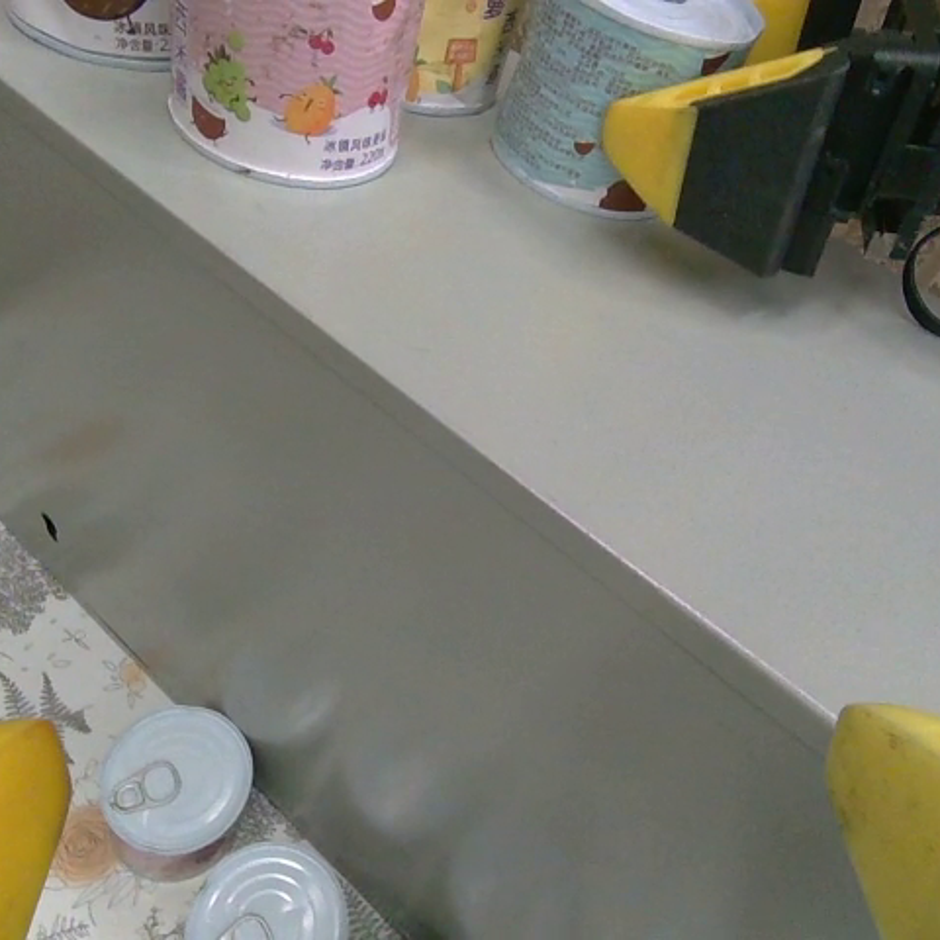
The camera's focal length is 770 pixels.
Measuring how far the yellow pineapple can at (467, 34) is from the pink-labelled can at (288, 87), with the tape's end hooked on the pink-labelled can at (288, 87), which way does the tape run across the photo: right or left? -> right
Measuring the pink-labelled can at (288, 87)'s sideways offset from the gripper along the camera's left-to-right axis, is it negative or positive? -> negative
